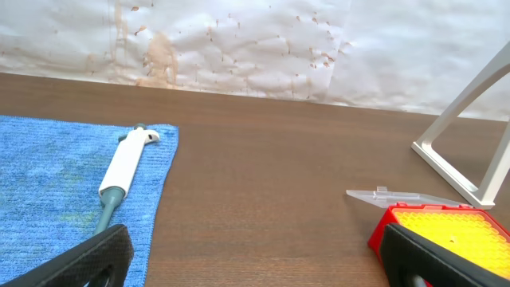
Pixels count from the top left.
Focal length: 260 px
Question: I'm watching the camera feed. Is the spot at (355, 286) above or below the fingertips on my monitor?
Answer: below

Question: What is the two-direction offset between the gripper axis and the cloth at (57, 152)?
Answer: 28.3 centimeters left, 9.6 centimeters down

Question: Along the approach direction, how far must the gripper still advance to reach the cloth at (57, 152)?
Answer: 22.7 centimeters

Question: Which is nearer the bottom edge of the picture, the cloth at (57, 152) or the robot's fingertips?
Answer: the robot's fingertips

